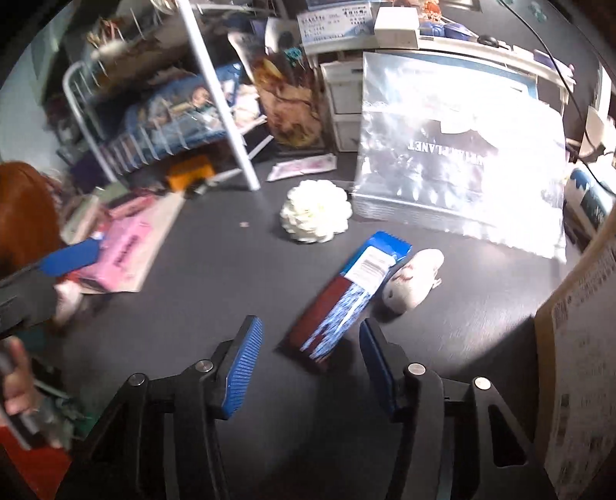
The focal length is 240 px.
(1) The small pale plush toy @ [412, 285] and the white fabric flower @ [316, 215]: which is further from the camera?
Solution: The white fabric flower
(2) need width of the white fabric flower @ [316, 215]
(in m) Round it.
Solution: Roughly 0.06 m
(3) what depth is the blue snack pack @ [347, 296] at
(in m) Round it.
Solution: Roughly 0.14 m
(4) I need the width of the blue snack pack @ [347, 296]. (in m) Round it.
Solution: Roughly 0.03 m
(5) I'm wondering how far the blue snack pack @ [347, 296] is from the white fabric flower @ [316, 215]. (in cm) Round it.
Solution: Roughly 7 cm
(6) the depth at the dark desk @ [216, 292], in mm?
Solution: Roughly 188 mm
